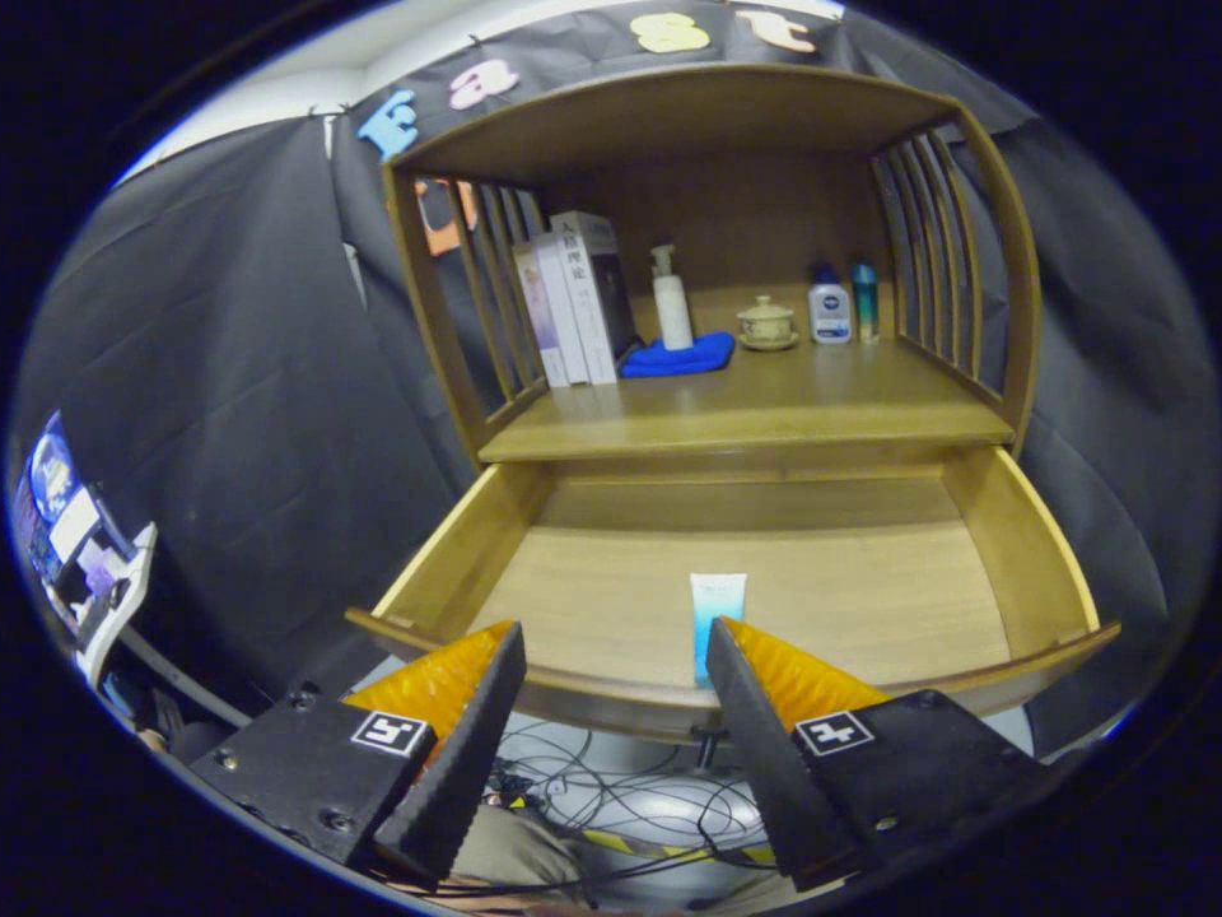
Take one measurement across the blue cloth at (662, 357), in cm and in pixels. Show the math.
True size ≈ 15.3 cm
Edge pixels: (624, 362), (733, 350)
Size in pixels = √((733 − 624)² + (362 − 350)²) = 110 px
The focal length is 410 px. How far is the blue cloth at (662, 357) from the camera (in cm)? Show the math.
Distance from the camera = focal length × true size ÷ size in pixels = 410 × 15.3 ÷ 110 = 57.0 cm
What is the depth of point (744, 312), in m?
0.579
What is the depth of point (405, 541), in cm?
120.1
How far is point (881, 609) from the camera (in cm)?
26.8
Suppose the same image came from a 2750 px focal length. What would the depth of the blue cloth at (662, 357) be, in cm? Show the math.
Distance from the camera = focal length × true size ÷ size in pixels = 2750 × 15.3 ÷ 110 = 382.5 cm
